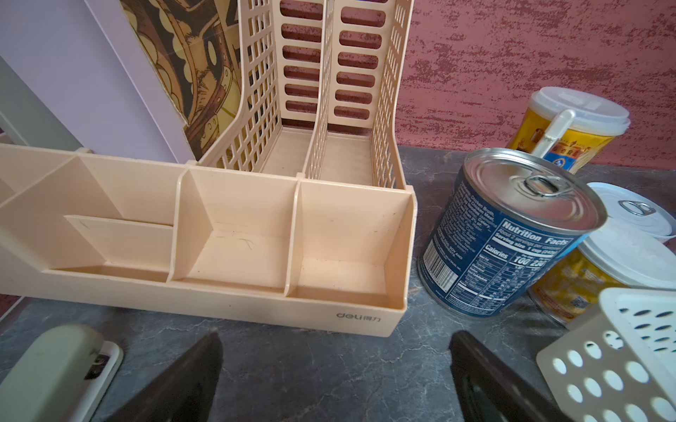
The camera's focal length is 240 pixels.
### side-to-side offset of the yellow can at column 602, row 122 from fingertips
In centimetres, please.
right: 19.5 centimetres

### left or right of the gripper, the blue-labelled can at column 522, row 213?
right

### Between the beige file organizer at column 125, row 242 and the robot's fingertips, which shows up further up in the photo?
the beige file organizer at column 125, row 242

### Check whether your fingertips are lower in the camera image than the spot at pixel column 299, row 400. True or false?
false

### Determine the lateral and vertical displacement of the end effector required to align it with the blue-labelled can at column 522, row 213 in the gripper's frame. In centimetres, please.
right: 11.1 centimetres, up: 2.2 centimetres

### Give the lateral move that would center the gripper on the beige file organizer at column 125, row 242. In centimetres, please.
left: 15.8 centimetres

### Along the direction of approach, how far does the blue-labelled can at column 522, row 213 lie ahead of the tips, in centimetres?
6.3 centimetres

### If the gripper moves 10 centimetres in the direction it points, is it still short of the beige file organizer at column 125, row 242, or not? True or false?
false

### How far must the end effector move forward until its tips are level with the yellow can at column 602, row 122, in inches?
4.7 inches

